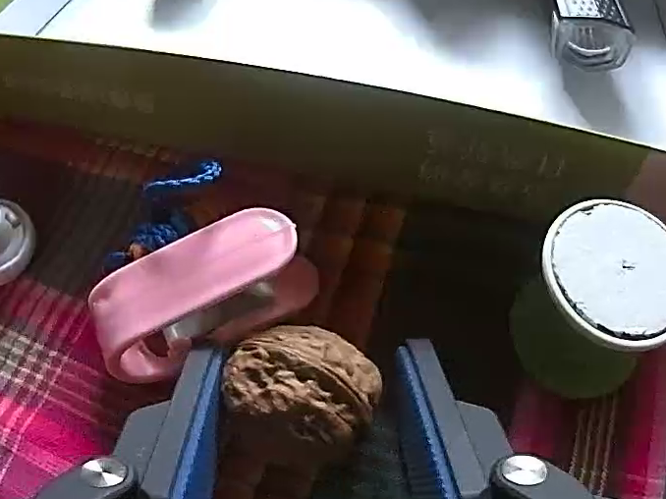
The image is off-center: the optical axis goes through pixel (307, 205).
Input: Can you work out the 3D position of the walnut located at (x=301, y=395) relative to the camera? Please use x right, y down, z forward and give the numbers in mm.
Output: (-1, 33, 101)
